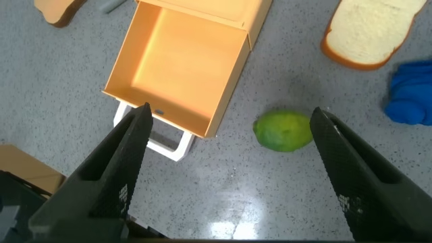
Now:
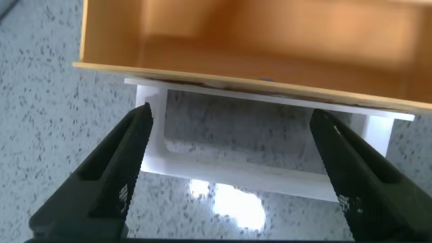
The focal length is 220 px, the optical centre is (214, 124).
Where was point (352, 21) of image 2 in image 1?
[230, 33]
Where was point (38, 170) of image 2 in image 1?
[100, 72]
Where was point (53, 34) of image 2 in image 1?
[125, 21]
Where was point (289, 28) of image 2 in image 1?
[208, 32]
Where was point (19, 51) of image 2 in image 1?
[111, 25]
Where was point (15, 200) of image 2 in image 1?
[88, 83]
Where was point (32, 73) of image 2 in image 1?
[112, 34]
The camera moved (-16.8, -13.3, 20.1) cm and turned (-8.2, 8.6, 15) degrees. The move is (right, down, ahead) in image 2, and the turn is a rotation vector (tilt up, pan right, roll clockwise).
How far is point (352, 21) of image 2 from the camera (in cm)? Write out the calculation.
Same point in image 1: (230, 33)
Lens distortion: small
With the camera's turn undone = (230, 33) rotated by (8.2, -8.6, -15) degrees = (167, -4)
Disparity in x = 167 - 352 = -185 px
Pixels from centre = 167 - 214 = -47 px
Depth = (focal length * move right - pixels from centre * move ahead) / disparity = (220 * (-16.8) - (-47) * 20.1) / (-185) = (-3696 - (-944.7)) / (-185) = -2751.3 / (-185) = 14.9 cm
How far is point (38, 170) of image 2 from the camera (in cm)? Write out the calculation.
Same point in image 1: (100, 72)
Lens distortion: small
With the camera's turn undone = (100, 72) rotated by (8.2, -8.6, -15) degrees = (33, 72)
Disparity in y = 72 - 170 = -98 px
Pixels from centre = 72 - 124 = -52 px
Depth = (focal length * move down - pixels from centre * move ahead) / disparity = (220 * (-13.3) - (-52) * 20.1) / (-98) = (-2926 - (-1045.2)) / (-98) = -1880.8 / (-98) = 19.2 cm
